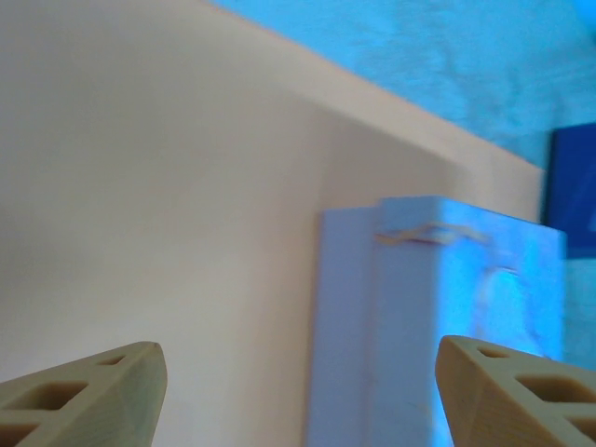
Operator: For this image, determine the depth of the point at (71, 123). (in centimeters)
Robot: about 11.9 cm
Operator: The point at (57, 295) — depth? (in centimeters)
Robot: about 11.6 cm
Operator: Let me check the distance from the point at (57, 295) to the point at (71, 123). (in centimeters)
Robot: about 5.6 cm
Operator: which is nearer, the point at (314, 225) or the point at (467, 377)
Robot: the point at (467, 377)
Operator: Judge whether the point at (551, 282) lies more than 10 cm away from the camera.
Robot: yep
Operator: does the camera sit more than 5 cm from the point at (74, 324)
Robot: yep
